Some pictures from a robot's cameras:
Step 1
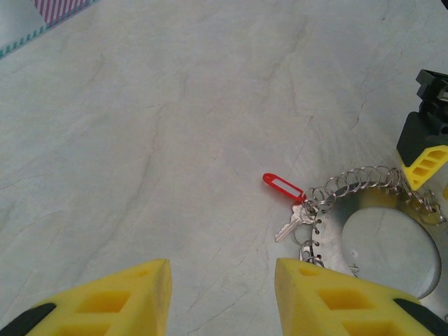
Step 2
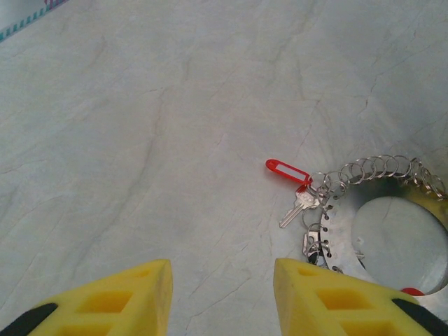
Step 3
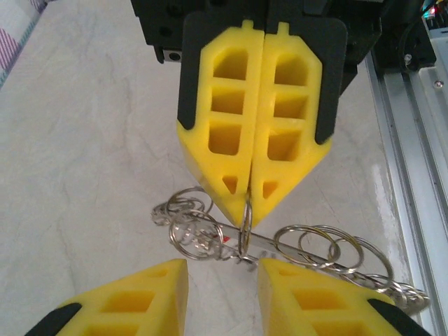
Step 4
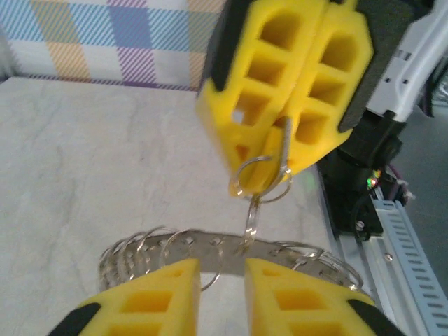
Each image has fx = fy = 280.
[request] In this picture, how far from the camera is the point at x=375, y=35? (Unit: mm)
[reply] The camera is 79 millimeters from the point at x=375, y=35.
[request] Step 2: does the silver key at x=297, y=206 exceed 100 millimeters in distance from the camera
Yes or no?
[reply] Yes
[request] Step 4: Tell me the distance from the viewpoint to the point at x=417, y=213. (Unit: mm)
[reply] Approximately 415 millimeters.
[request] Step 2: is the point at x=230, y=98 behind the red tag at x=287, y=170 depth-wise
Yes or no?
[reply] Yes
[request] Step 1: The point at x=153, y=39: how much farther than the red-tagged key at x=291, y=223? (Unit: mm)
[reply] 147 millimeters.
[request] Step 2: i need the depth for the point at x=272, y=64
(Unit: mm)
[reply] Maybe 349 millimeters.
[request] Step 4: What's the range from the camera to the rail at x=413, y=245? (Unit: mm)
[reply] It's 377 millimeters away.
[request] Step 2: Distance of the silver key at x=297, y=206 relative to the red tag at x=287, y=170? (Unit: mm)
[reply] I get 38 millimeters.
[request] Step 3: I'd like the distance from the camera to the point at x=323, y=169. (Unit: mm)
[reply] That's 332 millimeters.
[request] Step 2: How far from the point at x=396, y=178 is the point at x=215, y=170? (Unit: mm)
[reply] It's about 179 millimeters.
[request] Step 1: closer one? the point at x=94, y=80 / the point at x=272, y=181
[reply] It looks like the point at x=272, y=181 is nearer.
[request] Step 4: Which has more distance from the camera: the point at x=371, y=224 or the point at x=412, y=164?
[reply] The point at x=412, y=164 lies farther out.
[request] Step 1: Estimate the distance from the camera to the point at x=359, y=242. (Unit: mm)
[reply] Somewhere near 257 millimeters.
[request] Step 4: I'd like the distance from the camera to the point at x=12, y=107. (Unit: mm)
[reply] It's about 580 millimeters away.
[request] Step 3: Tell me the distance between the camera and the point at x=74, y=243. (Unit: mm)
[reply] It's about 369 millimeters away.
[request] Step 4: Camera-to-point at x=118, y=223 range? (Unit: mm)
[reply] Approximately 385 millimeters.
